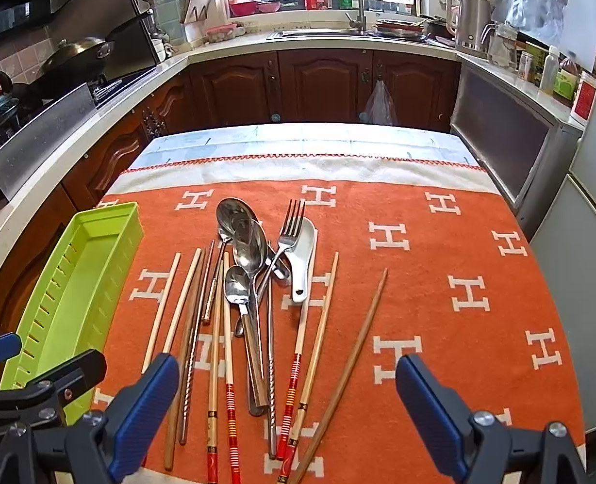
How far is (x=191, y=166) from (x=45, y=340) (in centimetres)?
35.6

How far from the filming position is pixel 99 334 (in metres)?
0.248

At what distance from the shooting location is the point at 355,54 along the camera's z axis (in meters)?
0.974

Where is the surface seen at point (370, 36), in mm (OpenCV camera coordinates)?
(313, -888, 1021)

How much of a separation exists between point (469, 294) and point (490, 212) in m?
0.167

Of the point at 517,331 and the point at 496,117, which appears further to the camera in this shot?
the point at 496,117

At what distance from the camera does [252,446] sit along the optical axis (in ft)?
0.621

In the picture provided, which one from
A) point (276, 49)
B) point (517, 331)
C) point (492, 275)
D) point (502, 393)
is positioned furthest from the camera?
point (276, 49)

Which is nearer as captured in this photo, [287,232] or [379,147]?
[287,232]

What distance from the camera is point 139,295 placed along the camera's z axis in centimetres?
29.7

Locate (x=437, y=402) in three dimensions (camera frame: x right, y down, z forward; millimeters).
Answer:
(46, 50, 78)

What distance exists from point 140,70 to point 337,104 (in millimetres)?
793

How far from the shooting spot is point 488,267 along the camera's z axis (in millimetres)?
299

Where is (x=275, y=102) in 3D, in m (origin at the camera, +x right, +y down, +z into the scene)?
(-0.088, -0.579, 1.129)

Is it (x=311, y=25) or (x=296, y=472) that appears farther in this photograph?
(x=311, y=25)

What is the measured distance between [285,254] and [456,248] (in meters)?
0.205

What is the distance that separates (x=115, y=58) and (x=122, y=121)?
1.660 feet

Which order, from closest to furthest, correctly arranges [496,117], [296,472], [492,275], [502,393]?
[296,472], [502,393], [492,275], [496,117]

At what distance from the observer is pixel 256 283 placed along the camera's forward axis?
0.297 m

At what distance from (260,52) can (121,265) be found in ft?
3.342

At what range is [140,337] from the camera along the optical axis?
259mm

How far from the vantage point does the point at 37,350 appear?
0.762ft

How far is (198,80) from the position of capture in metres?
1.043
